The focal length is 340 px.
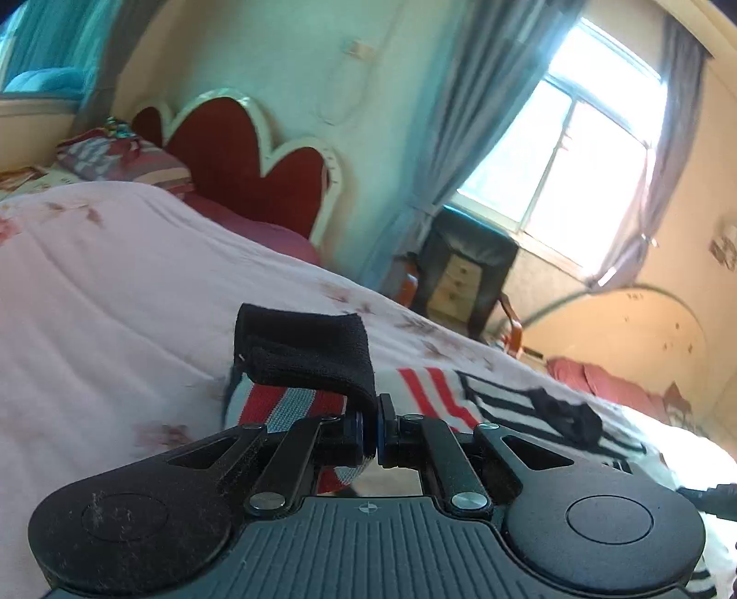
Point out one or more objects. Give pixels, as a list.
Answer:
- black sleeve cuff (304,355)

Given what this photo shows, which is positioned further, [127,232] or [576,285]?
[576,285]

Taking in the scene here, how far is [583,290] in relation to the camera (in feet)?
5.264

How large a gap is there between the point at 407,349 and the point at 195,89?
1908mm

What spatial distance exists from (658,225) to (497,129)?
104.3cm

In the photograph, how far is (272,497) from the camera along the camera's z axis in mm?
61

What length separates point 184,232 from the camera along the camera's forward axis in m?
0.392

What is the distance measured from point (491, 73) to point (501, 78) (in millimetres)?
51

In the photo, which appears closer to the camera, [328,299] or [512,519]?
[512,519]

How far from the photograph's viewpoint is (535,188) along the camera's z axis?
1.488 metres

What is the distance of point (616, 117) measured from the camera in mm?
1232

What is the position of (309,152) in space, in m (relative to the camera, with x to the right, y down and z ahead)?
(-0.272, -0.763, 1.431)

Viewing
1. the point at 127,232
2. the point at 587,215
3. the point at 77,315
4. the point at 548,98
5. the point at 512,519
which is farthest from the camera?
the point at 587,215

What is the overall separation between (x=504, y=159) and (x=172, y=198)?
150.8 centimetres

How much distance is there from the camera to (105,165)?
0.933 m

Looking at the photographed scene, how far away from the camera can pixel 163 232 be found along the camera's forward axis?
1.186 feet

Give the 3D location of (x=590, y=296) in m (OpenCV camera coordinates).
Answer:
(1.170, -0.123, 1.551)

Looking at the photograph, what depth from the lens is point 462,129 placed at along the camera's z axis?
127.6 centimetres
